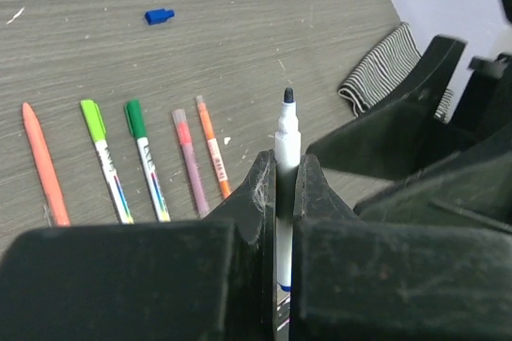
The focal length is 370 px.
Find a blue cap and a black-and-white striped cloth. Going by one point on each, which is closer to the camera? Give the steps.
Blue cap: pixel (159, 16), depth ≈ 42.5 cm
Black-and-white striped cloth: pixel (393, 58), depth ≈ 70.1 cm
Comparison: 42.5 < 70.1
Answer: blue cap
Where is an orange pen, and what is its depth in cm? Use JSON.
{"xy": [53, 191], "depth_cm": 30.8}
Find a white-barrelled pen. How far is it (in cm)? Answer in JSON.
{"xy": [288, 134], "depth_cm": 12.3}
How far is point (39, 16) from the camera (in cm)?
35.7
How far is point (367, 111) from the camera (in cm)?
22.8
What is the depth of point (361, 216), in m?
0.154
